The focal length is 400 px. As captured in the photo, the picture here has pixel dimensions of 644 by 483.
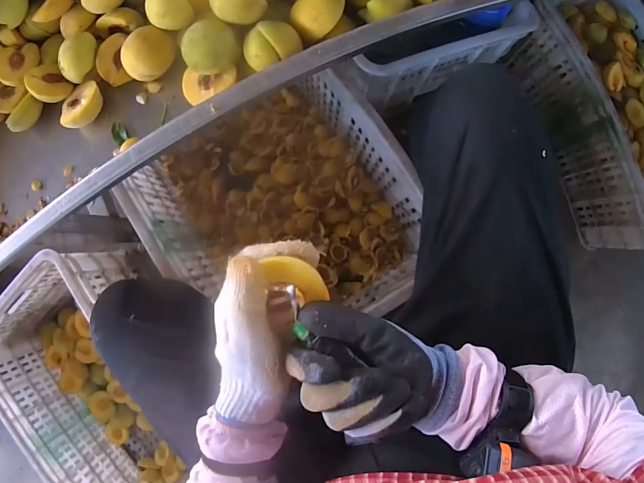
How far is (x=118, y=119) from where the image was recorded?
39.0 cm

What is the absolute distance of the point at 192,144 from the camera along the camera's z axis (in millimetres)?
742

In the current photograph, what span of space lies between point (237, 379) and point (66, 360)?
676mm

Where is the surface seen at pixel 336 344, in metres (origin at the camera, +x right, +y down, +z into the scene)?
(0.010, 0.068, 0.262)

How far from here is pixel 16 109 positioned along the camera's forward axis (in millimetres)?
345

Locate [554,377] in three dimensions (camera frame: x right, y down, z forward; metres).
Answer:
(0.210, 0.108, 0.291)

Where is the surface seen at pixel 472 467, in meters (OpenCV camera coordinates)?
(0.122, 0.163, 0.251)

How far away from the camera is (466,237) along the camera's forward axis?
344 mm

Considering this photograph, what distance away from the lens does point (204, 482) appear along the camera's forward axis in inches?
10.74

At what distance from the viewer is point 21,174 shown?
0.387 metres

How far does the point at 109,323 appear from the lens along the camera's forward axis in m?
0.425

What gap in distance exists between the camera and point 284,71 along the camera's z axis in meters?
0.342

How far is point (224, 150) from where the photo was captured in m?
0.744
